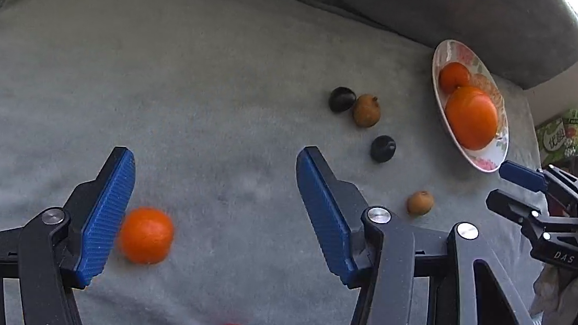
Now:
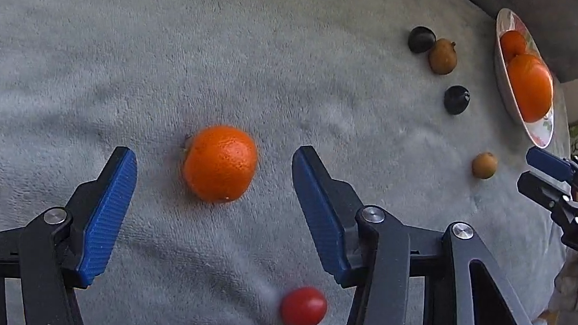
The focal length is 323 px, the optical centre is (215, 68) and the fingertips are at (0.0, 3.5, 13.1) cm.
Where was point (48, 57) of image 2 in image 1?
[14, 158]
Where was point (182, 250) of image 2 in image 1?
[126, 298]
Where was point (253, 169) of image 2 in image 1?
[170, 240]
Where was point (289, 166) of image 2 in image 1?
[209, 231]
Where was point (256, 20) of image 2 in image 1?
[175, 112]
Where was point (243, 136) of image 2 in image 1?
[162, 215]
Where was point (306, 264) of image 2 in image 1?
[232, 306]
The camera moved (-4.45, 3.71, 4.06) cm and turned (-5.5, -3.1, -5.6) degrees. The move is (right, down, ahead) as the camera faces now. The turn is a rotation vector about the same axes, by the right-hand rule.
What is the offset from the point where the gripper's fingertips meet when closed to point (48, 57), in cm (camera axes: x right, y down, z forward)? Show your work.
Same point in image 1: (14, 158)
Lens distortion: too large to triangulate
Estimated depth ≈ 15.8 cm
Right of the camera ≈ -9.1 cm
Down from the camera ≈ -0.6 cm
From the fingertips = (right, down, depth) − fingertips = (-9.1, -0.6, 15.8) − (0.0, 3.5, 13.1) = (-9.1, -4.1, 2.7) cm
Between the fingers? no
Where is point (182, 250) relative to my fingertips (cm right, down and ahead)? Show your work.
Same point in image 1: (126, 298)
Lens distortion: too large to triangulate
Estimated depth ≈ 13.6 cm
Right of the camera ≈ -1.6 cm
Down from the camera ≈ 8.7 cm
From the fingertips = (right, down, depth) − fingertips = (-1.6, 8.7, 13.6) − (0.0, 3.5, 13.1) = (-1.6, 5.2, 0.5) cm
Between the fingers? no
